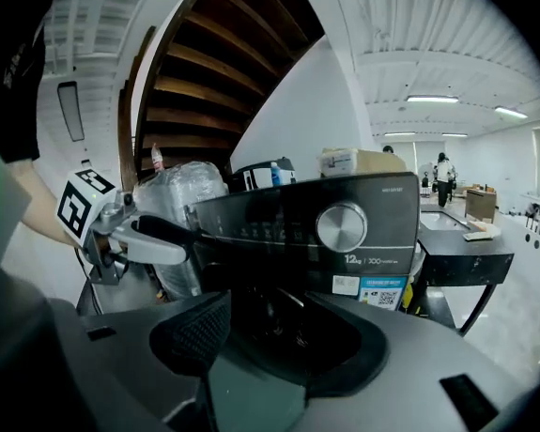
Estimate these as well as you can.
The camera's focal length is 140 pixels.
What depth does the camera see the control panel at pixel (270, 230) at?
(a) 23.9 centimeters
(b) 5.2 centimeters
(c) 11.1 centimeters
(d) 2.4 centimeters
a
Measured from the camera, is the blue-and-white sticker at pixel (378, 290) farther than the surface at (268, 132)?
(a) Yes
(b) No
b
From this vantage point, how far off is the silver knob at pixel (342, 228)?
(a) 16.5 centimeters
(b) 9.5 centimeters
a
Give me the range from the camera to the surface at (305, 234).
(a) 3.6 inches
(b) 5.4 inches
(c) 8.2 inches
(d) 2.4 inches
c
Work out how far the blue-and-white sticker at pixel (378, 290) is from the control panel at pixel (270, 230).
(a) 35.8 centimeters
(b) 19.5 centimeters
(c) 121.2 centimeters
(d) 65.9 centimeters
b
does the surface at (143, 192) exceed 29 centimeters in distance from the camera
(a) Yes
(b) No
a
